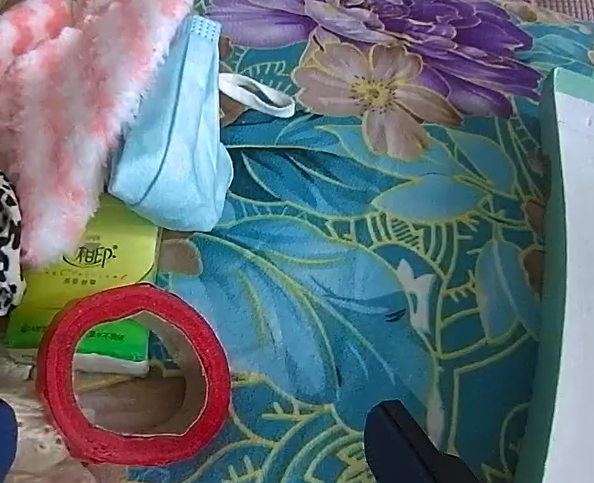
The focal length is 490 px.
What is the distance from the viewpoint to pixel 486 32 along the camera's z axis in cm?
26.8

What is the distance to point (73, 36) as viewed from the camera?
0.16 meters

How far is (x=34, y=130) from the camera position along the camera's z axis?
14.2 centimetres

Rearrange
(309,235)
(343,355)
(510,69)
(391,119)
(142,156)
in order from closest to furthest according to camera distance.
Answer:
(142,156), (343,355), (309,235), (391,119), (510,69)

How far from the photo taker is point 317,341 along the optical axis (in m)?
0.16

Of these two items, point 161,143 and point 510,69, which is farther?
point 510,69

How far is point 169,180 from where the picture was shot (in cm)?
13.9

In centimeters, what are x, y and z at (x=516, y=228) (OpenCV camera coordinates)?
(9.1, -0.6, 18.6)

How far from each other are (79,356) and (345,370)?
0.281 ft

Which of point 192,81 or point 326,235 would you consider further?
point 326,235

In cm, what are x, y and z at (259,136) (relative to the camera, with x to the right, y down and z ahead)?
(-1.6, -4.7, 21.6)

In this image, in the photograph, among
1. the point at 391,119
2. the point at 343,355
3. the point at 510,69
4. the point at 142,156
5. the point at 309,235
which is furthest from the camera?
the point at 510,69

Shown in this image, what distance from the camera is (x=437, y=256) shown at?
178 millimetres

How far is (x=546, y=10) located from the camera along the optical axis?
0.30 m

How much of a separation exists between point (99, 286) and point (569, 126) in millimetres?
230

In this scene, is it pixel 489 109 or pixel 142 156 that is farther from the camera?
pixel 489 109

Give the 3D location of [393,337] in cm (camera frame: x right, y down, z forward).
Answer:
(3.3, 3.2, 16.0)

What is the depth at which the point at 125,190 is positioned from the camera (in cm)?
13.3

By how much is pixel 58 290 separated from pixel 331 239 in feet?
0.33

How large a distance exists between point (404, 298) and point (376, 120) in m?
0.09

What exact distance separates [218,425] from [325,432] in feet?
0.11

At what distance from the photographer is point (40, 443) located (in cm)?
11.1
